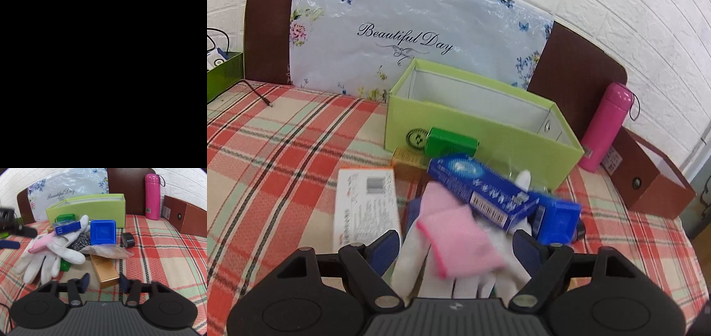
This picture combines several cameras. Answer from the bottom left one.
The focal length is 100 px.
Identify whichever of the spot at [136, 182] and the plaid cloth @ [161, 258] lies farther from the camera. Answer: the spot at [136, 182]
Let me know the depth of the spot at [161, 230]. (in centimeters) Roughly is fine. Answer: 27 cm
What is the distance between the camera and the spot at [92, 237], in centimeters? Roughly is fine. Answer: 20 cm
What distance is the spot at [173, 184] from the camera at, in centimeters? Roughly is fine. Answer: 28 cm
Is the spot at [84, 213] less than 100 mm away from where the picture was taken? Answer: no
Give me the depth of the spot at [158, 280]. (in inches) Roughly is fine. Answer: 6 in
